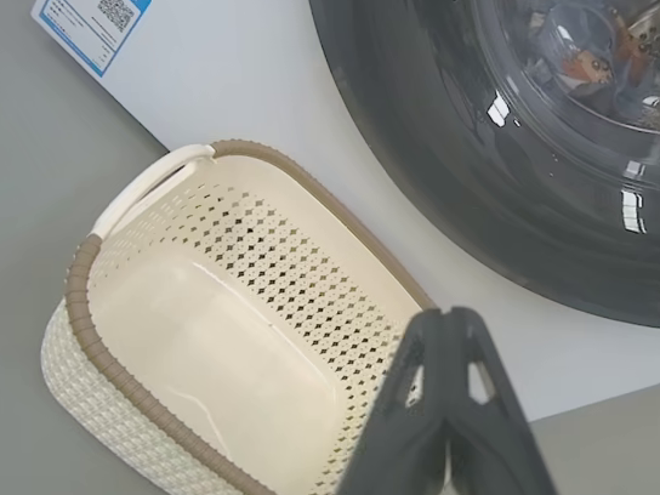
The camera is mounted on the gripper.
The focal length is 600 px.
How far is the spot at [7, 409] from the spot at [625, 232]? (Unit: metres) 0.414 m
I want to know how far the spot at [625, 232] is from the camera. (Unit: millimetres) 367 mm
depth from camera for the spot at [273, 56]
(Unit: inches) 17.3 in
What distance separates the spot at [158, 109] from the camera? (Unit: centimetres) 52.4 cm
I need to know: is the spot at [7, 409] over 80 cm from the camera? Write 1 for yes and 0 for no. 0
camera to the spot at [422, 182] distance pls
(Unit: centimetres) 39.9 cm
